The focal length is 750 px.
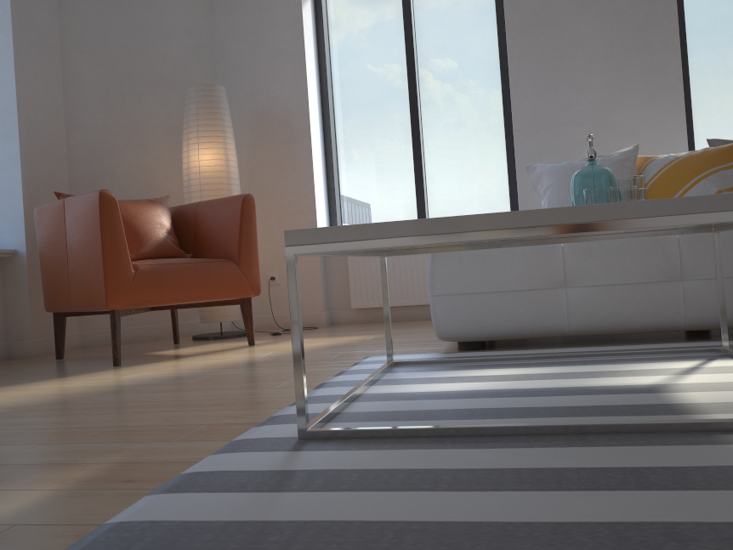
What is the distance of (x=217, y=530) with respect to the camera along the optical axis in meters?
1.03

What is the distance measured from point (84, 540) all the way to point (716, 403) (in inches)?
51.1

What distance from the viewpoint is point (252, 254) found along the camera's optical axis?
153 inches

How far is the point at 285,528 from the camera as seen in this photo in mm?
1016

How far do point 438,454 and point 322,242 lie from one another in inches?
18.9

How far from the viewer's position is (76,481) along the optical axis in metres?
1.39

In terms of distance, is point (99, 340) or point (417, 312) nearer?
point (99, 340)

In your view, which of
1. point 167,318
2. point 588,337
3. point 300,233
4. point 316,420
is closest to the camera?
point 300,233

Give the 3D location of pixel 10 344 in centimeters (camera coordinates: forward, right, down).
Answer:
(411, -195, 38)

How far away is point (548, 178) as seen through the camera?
3.64 meters

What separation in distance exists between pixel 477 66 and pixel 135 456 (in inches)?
167

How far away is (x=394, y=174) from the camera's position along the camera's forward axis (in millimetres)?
5312

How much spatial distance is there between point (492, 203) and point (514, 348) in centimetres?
234

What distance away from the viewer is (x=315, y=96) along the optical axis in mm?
5142

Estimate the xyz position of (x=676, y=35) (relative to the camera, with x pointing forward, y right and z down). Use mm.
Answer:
(4491, 1841, -1426)

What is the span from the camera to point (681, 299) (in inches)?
110

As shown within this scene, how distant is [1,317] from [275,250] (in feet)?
5.63

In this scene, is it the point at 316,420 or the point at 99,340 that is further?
the point at 99,340

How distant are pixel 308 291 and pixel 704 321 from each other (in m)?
2.72

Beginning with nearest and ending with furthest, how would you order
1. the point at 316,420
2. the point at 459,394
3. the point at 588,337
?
the point at 316,420 < the point at 459,394 < the point at 588,337

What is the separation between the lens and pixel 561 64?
4.62 meters

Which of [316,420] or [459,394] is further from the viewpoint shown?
[459,394]

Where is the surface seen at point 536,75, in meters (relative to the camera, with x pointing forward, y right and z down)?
(4.66, 1.05, -1.24)
